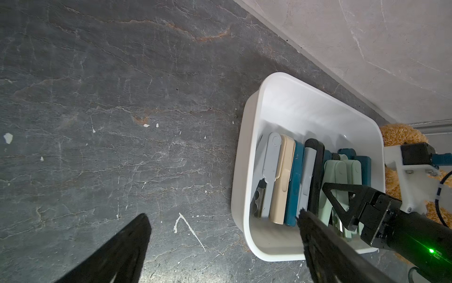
Along the approach direction, how far is the storage box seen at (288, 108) past the fingertips?
9.9 in
From the wrist camera, does the storage box show up left or right of the gripper?
right
